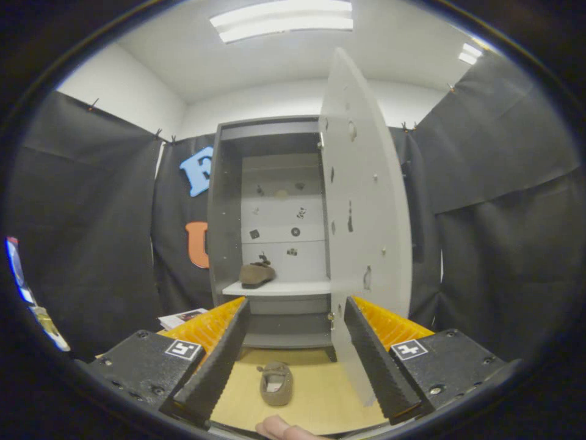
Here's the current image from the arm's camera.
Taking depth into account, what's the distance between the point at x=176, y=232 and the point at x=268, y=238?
About 67.3 cm apart.
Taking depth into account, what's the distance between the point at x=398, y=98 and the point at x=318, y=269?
About 192.4 cm apart.
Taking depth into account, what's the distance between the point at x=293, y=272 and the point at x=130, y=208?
About 108.2 cm apart.
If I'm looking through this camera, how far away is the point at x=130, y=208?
94.6 cm, roughly.
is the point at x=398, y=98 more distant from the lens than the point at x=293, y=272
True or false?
True
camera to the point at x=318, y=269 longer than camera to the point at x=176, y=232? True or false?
False
